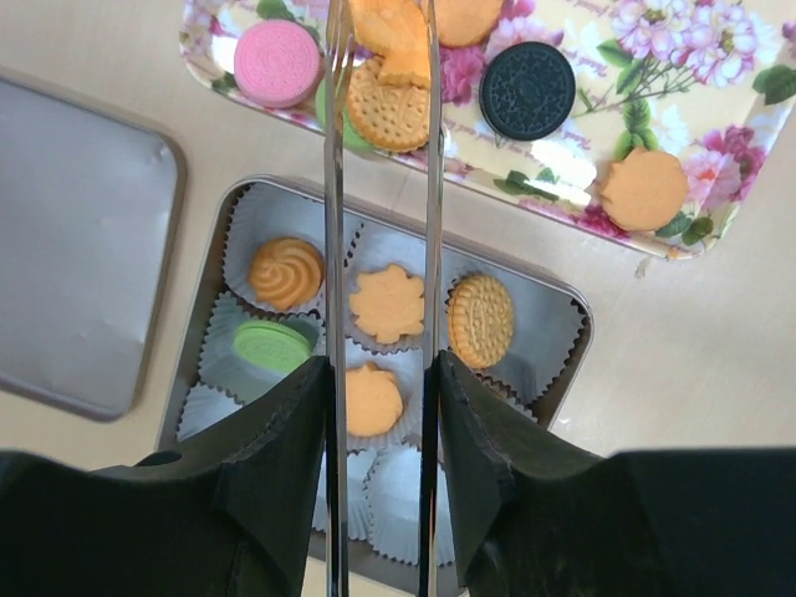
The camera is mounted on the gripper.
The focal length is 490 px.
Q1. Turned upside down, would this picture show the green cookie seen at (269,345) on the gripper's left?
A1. No.

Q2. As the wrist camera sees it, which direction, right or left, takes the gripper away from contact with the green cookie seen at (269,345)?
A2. Right.

